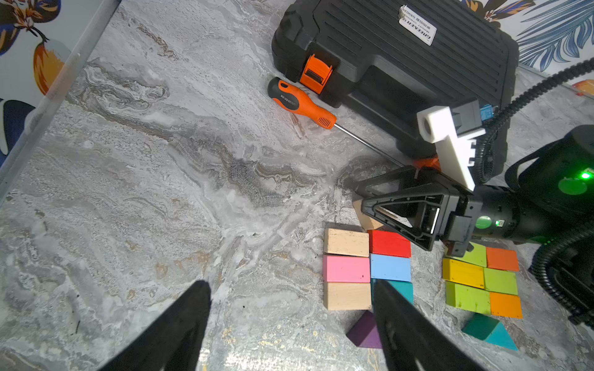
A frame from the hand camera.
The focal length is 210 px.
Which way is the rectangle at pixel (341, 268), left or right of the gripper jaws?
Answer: right
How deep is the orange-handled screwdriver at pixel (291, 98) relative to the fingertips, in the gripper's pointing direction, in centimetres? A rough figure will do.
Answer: 25 cm
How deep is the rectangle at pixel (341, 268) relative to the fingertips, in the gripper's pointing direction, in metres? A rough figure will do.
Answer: 0.13 m
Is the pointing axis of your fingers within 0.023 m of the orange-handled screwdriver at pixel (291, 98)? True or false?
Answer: false
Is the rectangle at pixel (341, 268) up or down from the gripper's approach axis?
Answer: down
